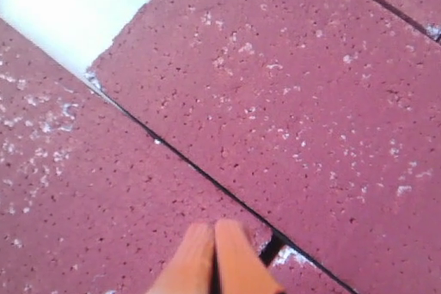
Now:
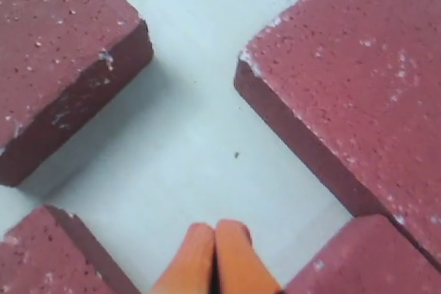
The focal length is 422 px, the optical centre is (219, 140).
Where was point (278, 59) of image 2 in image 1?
out of view
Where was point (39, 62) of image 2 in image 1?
out of view
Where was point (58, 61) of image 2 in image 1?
out of view
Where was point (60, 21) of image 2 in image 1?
out of view
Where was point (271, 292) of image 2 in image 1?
on the gripper
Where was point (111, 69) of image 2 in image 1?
out of view
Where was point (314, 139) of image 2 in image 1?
out of view
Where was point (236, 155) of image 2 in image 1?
out of view
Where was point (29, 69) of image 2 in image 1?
out of view
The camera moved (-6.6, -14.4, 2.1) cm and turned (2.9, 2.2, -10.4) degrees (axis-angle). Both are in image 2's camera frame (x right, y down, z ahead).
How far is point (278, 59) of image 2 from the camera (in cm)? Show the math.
Same point in image 1: out of view, so can't triangulate
Depth ≈ 22.7 cm
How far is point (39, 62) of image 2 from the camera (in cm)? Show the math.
Same point in image 1: out of view, so can't triangulate
Depth ≈ 21.2 cm
